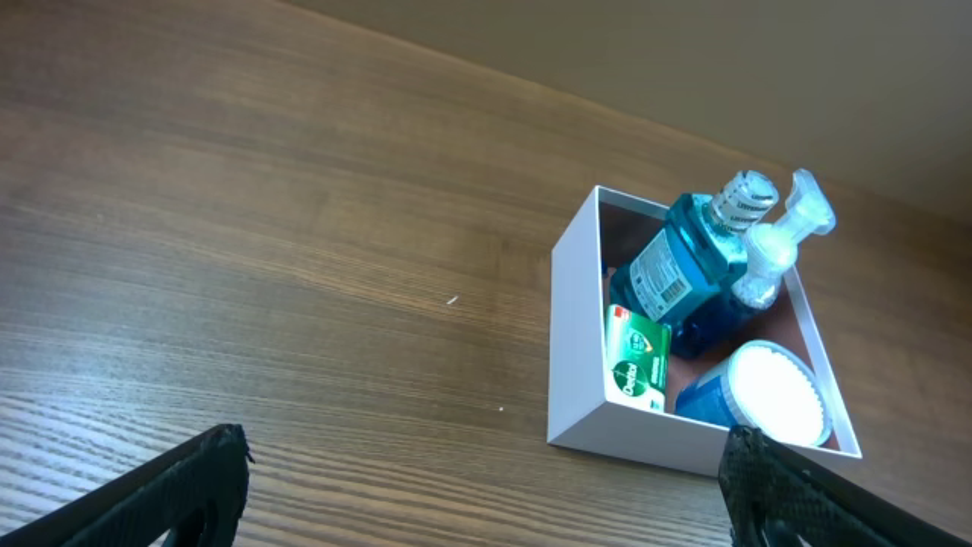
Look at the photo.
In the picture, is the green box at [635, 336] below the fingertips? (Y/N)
N
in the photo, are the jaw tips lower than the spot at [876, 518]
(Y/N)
N
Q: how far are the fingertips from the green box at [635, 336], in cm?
30.7 centimeters
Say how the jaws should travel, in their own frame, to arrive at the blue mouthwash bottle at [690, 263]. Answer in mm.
151 millimeters to the right / 81 millimeters down / 261 millimeters forward
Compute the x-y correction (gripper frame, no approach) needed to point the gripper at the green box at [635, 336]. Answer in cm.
11.5 centimeters to the right / 13.7 centimeters down
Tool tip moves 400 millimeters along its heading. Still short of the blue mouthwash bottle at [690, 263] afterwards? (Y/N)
N
